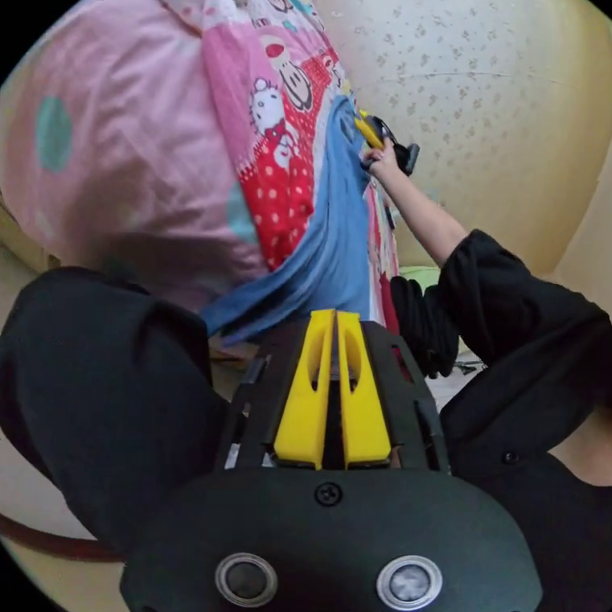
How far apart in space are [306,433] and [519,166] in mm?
2137

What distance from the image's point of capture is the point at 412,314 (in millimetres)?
646

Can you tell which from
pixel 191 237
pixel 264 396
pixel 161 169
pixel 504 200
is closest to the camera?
pixel 264 396

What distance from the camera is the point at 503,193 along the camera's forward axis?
4.064 ft

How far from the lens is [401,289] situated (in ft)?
2.312

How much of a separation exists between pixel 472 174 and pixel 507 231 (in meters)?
0.763

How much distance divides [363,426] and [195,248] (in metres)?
0.159

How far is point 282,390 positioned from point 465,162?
1876 mm

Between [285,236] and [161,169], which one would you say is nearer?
[161,169]

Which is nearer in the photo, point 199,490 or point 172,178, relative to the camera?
point 199,490

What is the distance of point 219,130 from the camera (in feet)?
0.381

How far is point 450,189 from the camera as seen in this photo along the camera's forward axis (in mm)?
1372

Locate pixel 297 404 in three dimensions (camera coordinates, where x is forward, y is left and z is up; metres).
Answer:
(0.074, 0.004, -0.034)

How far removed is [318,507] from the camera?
4.1 centimetres

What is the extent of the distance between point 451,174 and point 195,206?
1.832 m

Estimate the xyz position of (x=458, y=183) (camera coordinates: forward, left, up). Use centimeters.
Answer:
(131.3, -111.3, 95.1)

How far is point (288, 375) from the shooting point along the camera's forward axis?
0.280ft

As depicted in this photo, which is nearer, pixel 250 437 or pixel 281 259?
pixel 250 437

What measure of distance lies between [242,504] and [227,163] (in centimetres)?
17.4

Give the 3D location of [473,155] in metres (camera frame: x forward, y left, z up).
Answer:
(1.096, -1.117, 1.089)

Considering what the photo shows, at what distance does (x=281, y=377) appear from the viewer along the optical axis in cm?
8.4

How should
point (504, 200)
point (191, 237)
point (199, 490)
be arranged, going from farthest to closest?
point (504, 200) → point (191, 237) → point (199, 490)

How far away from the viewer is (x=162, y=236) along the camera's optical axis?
0.141 metres
